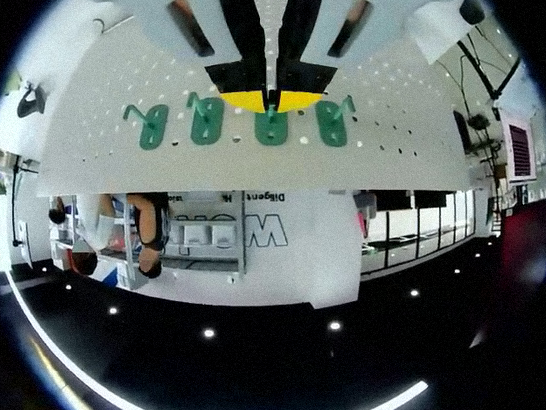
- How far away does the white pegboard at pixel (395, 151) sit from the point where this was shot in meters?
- Approximately 0.14 meters.
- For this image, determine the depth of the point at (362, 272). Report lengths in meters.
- Approximately 3.12 meters.
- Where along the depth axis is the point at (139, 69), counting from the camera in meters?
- Approximately 0.12 meters.
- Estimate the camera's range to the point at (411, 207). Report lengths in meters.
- Approximately 3.11 meters.
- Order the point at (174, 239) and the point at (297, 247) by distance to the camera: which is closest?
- The point at (174, 239).
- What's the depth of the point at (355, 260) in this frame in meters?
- Approximately 2.41 meters.
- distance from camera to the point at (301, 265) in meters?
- Approximately 2.53 meters.
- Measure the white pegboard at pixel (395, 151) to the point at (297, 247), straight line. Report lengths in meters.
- Approximately 2.49 meters.
